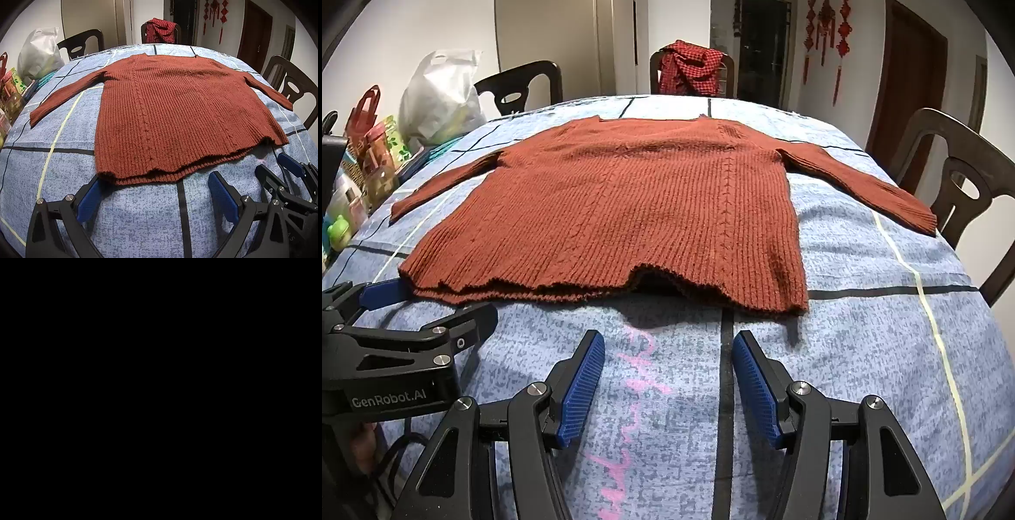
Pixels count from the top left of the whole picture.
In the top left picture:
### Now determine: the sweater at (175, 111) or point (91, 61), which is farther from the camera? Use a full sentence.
Seen from the camera, of the sweater at (175, 111) and point (91, 61) the further one is point (91, 61).

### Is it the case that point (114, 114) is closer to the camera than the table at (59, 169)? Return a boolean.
False

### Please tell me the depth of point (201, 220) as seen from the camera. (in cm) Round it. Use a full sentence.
Point (201, 220) lies at roughly 8 centimeters from the camera.

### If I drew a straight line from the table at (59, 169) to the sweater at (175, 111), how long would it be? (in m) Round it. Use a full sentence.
The distance separating the table at (59, 169) and the sweater at (175, 111) is roughly 0.17 meters.

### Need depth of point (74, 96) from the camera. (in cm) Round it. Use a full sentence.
Measured from the camera, point (74, 96) is 20 centimeters away.

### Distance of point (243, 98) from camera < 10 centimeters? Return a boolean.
False

